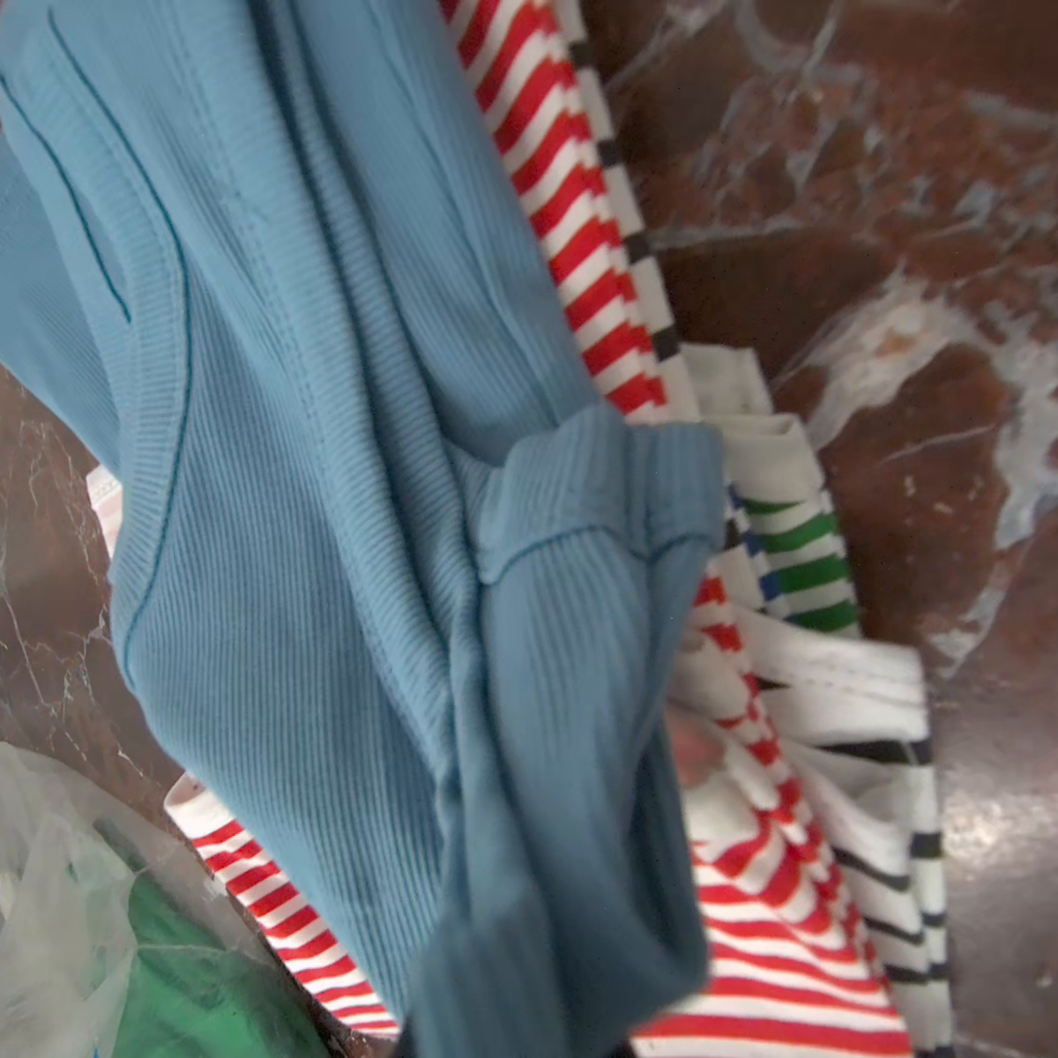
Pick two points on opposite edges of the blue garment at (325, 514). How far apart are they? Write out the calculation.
Real size ≈ 11.7 cm
Endpoints: (116, 652), (575, 351)
Size in the image = √((575 - 116)² + (652 - 351)²) = 549 px
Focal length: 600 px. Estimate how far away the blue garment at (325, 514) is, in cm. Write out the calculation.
Depth = focal length · real size / size in the image = 600 · 11.7 / 549 = 12.8 cm
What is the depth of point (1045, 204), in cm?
9.9
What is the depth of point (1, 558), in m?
0.400
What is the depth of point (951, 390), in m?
0.111
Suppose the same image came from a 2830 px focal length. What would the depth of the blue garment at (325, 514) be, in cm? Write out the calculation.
Depth = focal length · real size / size in the image = 2830 · 11.7 / 549 = 60.3 cm
